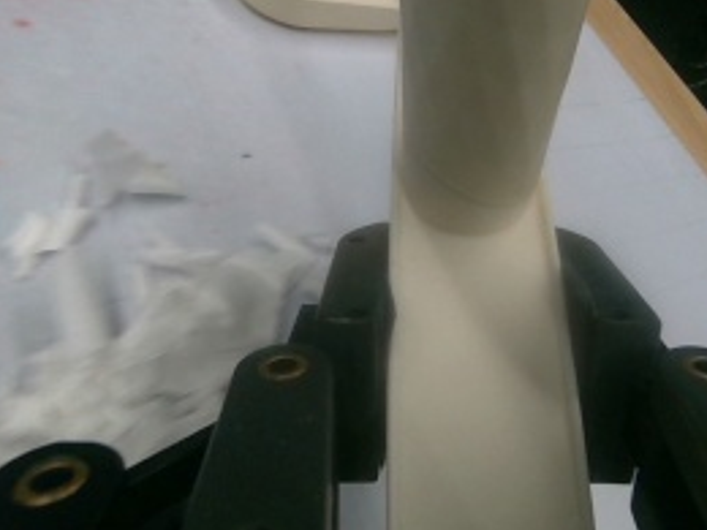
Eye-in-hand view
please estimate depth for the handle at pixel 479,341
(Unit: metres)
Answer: roughly 0.085 m
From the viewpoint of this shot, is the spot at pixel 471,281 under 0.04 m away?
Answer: no
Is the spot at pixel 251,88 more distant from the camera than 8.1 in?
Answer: yes
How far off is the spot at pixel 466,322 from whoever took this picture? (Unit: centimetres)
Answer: roughly 8.7 cm
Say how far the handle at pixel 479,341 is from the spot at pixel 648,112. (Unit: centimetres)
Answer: roughly 34.1 cm
